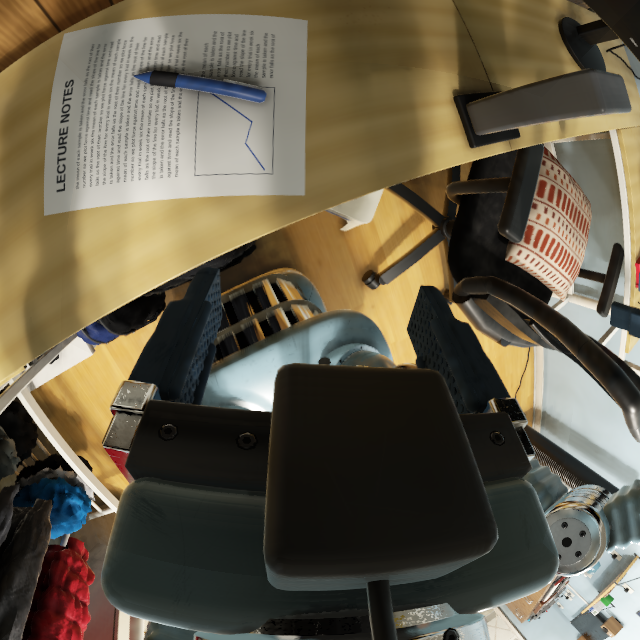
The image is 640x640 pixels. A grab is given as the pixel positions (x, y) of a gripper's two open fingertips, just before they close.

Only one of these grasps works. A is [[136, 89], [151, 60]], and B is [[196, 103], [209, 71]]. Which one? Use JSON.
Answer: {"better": "B", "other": "off_balance"}

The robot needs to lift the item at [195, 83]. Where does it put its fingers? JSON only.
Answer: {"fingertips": [[193, 101], [203, 71]]}

